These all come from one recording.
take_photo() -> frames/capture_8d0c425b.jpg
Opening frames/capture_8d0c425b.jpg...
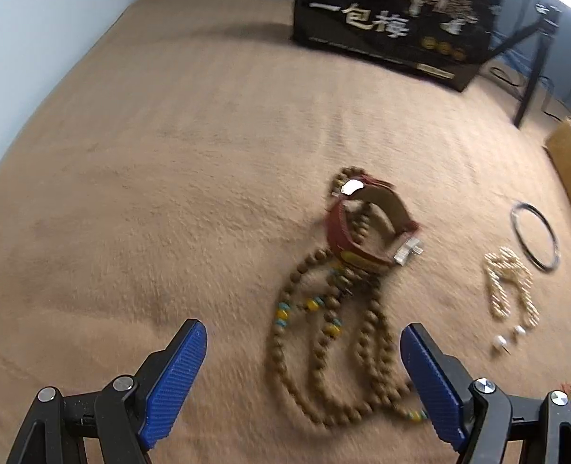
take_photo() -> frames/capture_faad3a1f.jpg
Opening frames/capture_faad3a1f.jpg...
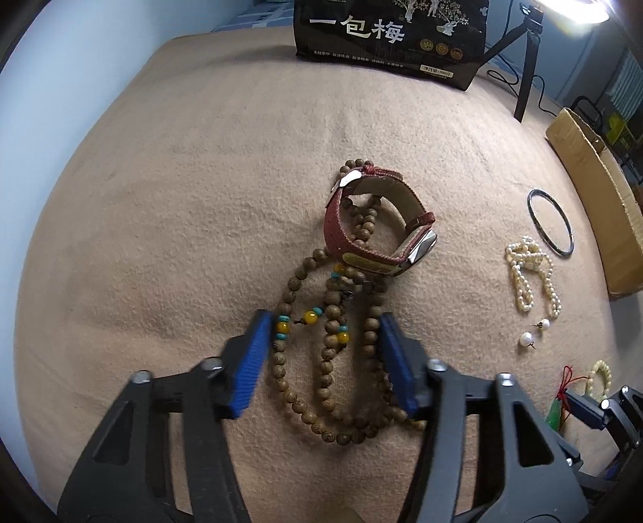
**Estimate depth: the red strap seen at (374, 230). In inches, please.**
5.4 inches

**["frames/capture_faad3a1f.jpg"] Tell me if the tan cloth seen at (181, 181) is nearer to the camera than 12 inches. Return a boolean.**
true

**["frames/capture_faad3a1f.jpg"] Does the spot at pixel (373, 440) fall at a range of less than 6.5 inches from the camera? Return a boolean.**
true

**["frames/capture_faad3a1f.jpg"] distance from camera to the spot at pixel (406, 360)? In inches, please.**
3.1 inches

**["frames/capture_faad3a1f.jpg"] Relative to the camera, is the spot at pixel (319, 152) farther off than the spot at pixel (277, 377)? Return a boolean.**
true

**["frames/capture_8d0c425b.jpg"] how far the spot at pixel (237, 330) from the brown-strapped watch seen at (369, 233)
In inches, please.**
3.9 inches

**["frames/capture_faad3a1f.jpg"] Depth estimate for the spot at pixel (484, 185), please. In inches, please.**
6.3 inches

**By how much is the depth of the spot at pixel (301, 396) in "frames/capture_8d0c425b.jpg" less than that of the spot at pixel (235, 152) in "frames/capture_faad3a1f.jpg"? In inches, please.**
1.1 inches

